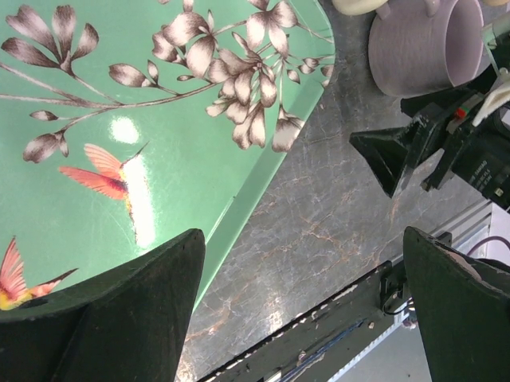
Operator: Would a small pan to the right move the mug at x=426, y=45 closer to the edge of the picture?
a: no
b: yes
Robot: a
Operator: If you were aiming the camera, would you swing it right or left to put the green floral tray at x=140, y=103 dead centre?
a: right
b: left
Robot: b
